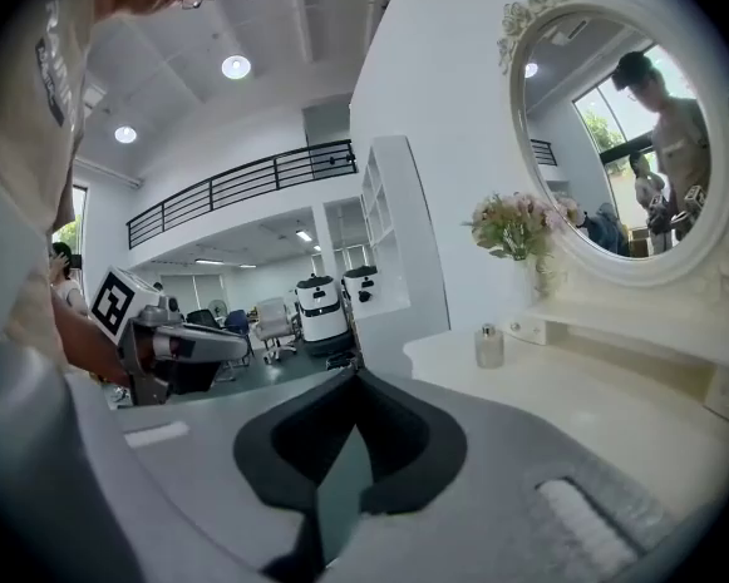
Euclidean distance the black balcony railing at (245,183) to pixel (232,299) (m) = 3.6
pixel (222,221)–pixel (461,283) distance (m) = 4.0
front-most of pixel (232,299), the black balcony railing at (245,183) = black balcony railing at (245,183)
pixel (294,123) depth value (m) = 3.0
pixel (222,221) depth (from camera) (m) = 3.0
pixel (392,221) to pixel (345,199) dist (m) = 2.4
